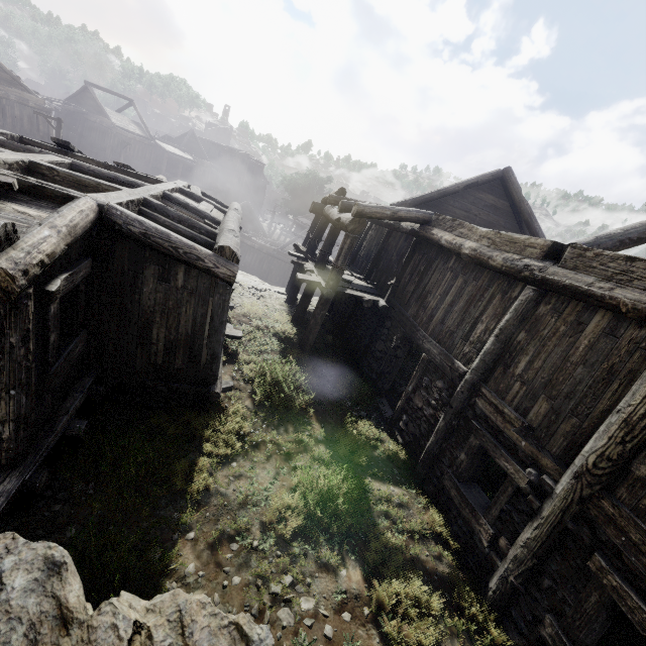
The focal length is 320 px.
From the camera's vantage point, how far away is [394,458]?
7504 mm

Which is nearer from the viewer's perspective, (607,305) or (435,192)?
(607,305)

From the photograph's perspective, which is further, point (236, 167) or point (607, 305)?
point (236, 167)

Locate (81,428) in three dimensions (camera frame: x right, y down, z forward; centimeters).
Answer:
(-377, 165, 504)

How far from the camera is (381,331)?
1084 centimetres

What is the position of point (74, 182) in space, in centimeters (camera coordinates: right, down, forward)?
(-528, -299, 685)

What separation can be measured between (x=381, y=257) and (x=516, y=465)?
8623mm

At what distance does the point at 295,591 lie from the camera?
174 inches

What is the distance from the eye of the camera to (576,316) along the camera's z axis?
511 cm

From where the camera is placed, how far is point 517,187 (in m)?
13.9

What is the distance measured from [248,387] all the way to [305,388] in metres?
1.46

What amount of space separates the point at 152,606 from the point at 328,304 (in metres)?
8.38

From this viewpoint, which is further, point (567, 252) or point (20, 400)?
point (567, 252)

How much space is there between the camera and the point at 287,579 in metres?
4.48

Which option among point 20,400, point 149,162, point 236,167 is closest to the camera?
point 20,400

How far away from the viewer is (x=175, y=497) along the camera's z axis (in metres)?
5.06

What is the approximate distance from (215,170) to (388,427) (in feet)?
179

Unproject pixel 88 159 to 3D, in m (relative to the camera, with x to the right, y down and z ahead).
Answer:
(-7.52, -5.22, 10.34)

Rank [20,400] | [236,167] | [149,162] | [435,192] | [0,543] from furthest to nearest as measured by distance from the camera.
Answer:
1. [236,167]
2. [149,162]
3. [435,192]
4. [20,400]
5. [0,543]

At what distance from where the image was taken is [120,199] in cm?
598

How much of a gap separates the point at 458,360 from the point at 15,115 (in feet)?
114

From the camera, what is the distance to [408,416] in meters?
8.20

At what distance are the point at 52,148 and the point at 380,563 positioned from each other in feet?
46.0
